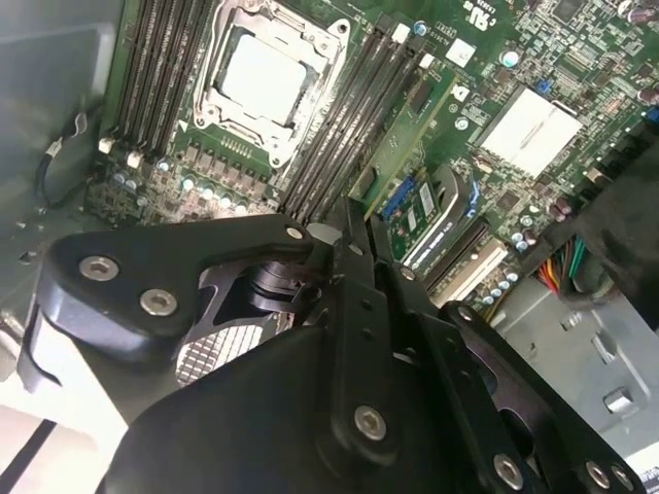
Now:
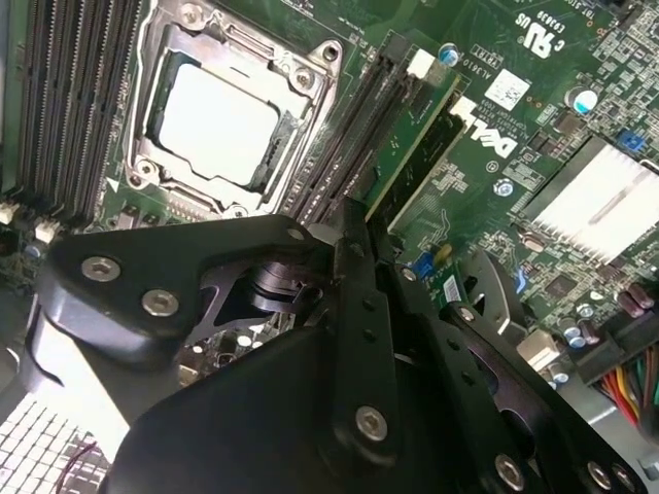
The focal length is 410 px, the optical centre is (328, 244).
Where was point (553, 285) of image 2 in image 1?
[502, 201]
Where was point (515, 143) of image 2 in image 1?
[468, 90]
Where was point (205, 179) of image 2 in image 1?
[252, 119]
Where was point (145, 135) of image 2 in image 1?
[212, 86]
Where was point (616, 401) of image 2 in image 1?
[546, 283]
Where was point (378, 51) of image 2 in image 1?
[374, 26]
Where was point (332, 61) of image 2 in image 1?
[343, 33]
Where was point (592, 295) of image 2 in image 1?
[531, 209]
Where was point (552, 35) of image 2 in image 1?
[487, 15]
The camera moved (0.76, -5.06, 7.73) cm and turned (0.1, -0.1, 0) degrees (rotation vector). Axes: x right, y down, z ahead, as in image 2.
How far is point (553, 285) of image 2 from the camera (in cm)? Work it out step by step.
Same point in image 1: (502, 201)
Lens distortion: small
Without the rotation = (502, 201) rotated by (-0.1, 0.1, 0) degrees = (503, 202)
Disparity in y = 202 - 285 = -83 px
Pixels from centre = 202 - 244 = -42 px
Depth = (focal length * move down - pixels from centre * move ahead) / disparity = (410 * (-5.06) - (-42) * 7.73) / (-83) = (-2074.6 - (-324.66)) / (-83) = -1749.94 / (-83) = 21.1 cm
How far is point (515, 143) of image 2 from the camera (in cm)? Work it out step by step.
Same point in image 1: (468, 90)
Lens distortion: small
Without the rotation = (468, 90) rotated by (-0.1, 0.1, 0) degrees = (469, 91)
Disparity in y = 91 - 143 = -52 px
Pixels from centre = 91 - 244 = -153 px
Depth = (focal length * move down - pixels from centre * move ahead) / disparity = (410 * (-5.06) - (-153) * 7.73) / (-52) = (-2074.6 - (-1182.69)) / (-52) = -891.91 / (-52) = 17.2 cm
